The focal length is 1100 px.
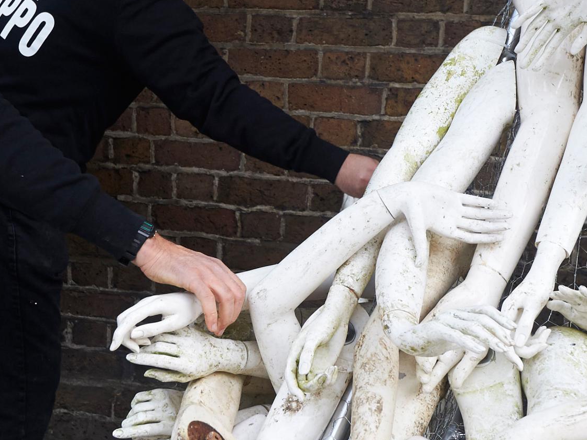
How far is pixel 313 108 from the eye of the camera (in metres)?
2.97

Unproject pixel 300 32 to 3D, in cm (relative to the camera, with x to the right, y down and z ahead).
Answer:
(2, -50, 295)

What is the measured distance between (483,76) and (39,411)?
142 cm

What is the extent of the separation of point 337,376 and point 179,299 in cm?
29

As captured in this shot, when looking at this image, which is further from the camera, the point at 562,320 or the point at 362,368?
the point at 562,320

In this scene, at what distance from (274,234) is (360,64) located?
20.5 inches

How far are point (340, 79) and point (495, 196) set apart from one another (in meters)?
1.19

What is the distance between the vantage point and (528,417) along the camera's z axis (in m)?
1.57

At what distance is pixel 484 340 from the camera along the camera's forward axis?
59.9 inches

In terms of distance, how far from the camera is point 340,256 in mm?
1794

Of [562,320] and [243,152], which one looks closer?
[562,320]

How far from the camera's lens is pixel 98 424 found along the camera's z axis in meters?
3.22

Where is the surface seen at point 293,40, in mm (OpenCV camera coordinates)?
(0, -485, 2955)

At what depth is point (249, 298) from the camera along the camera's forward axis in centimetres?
180

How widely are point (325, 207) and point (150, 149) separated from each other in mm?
536

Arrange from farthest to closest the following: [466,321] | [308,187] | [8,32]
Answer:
[308,187], [8,32], [466,321]

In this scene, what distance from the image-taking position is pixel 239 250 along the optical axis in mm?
3074

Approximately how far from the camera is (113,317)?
3.16m

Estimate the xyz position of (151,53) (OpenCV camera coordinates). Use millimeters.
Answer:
(-321, -376, 2458)

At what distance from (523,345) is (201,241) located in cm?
160

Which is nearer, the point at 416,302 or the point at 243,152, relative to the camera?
the point at 416,302

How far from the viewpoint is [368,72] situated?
2912mm

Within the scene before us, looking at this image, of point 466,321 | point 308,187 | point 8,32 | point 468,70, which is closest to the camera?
point 466,321
